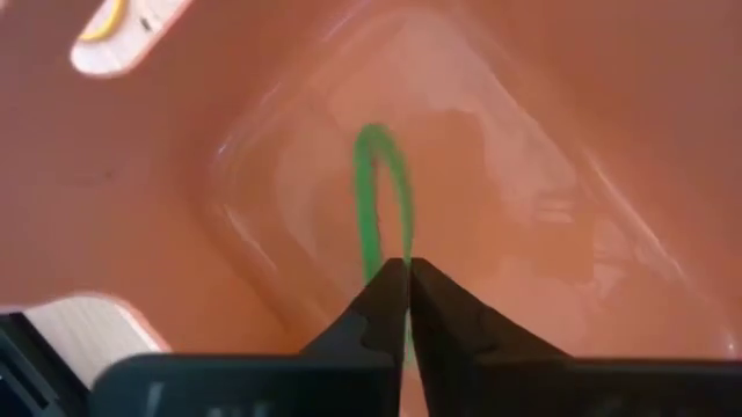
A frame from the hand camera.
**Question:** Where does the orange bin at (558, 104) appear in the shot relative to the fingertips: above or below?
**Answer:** Above.

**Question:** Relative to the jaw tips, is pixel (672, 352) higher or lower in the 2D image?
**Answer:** Lower.

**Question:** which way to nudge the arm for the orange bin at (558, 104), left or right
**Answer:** Right.

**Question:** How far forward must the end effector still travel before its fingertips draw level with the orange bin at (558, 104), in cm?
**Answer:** About 2.8 cm.

